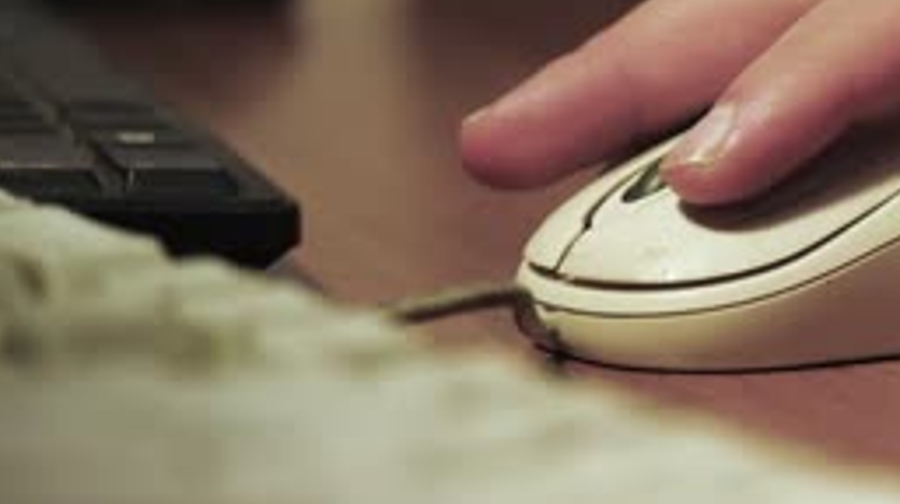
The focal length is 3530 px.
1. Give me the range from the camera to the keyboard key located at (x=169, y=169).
around 55.8 cm
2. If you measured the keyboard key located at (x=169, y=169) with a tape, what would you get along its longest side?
around 2.0 cm
